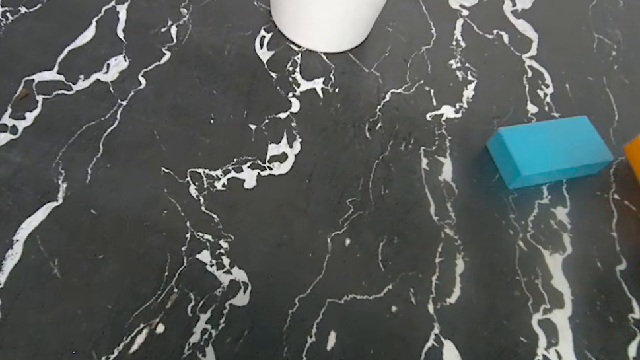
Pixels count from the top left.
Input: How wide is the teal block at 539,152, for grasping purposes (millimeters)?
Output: About 33 mm across.
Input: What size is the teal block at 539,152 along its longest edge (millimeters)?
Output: around 63 mm
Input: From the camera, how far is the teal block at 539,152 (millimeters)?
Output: That's 239 mm.
